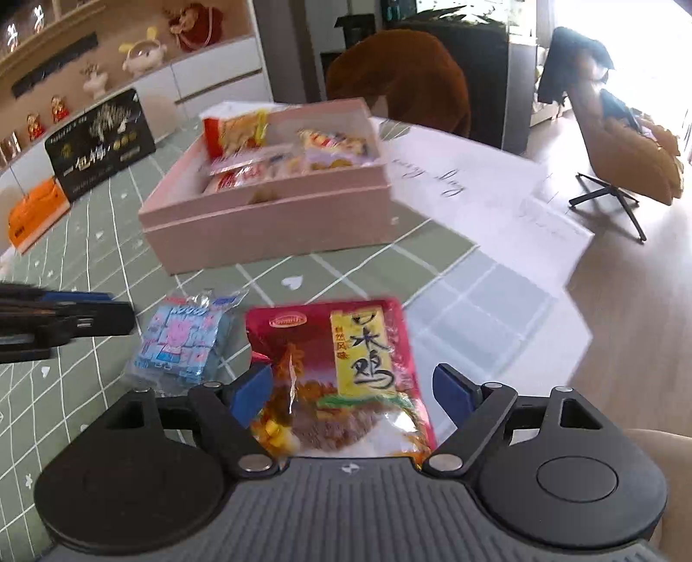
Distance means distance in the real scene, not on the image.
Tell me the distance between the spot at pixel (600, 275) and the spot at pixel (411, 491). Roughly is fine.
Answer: Approximately 63 inches
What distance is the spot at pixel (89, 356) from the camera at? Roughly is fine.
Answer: Approximately 8 inches
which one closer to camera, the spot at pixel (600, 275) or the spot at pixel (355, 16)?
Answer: The spot at pixel (600, 275)
